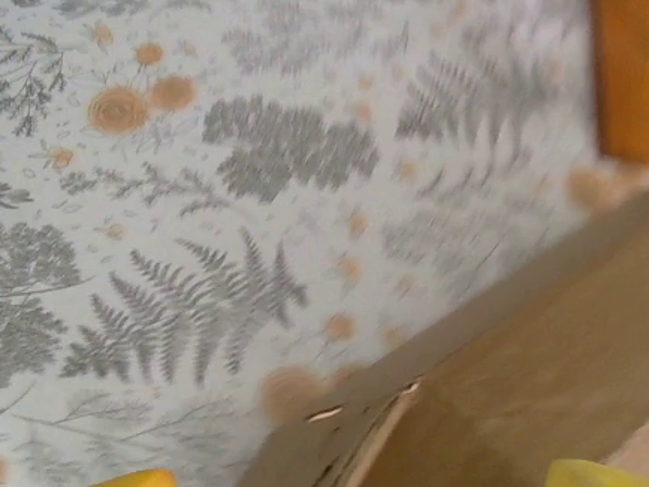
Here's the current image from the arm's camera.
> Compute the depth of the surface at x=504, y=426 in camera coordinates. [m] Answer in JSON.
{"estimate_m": 0.137}
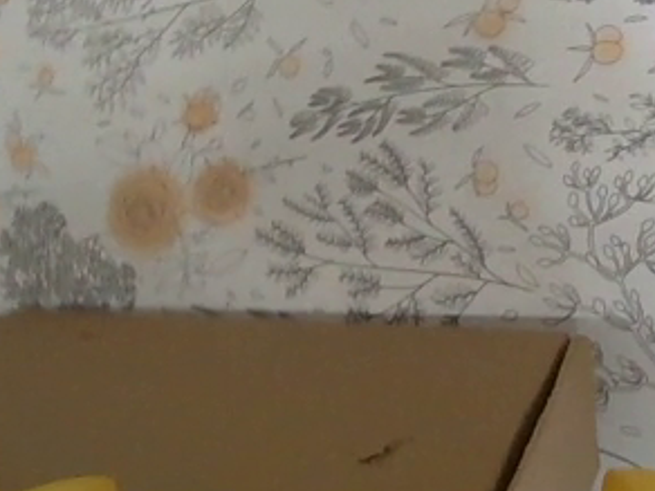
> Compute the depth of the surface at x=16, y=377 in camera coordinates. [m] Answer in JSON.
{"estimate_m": 0.347}
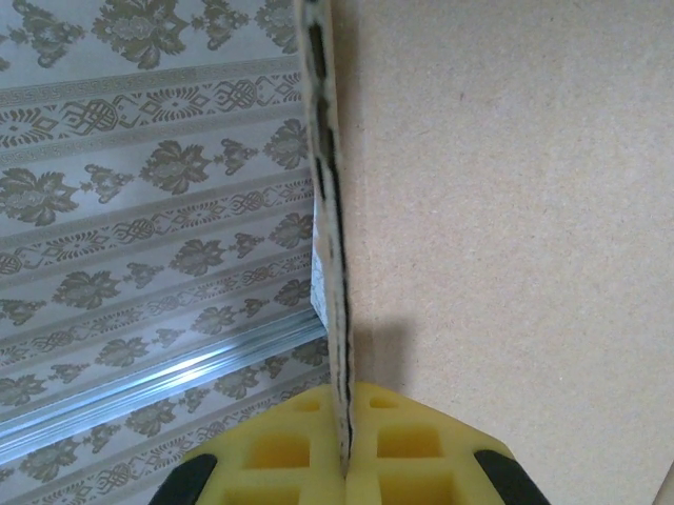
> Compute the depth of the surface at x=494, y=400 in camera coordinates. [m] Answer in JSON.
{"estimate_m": 0.114}
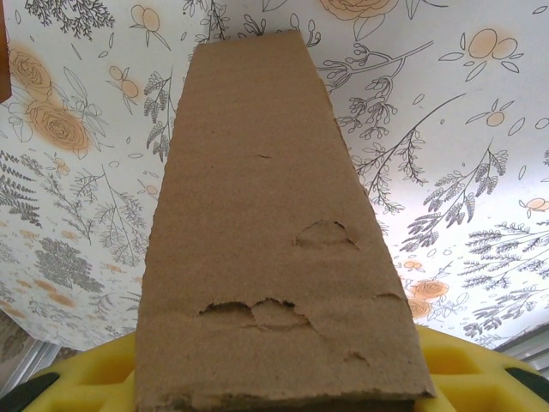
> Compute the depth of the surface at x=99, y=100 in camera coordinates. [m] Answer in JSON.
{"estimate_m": 0.215}
